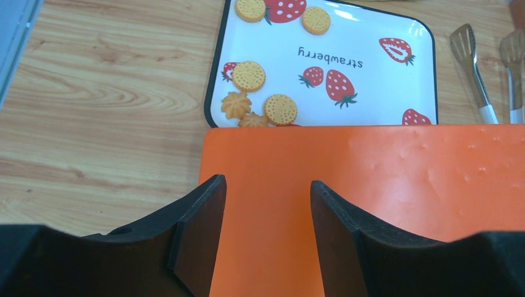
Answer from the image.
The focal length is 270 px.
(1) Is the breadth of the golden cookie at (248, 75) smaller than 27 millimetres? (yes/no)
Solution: No.
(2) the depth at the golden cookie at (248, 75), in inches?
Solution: Depth: 15 inches.
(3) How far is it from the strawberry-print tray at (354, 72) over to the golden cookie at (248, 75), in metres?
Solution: It's about 0.17 metres.
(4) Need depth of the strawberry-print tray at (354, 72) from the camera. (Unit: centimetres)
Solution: Estimated at 43 centimetres.
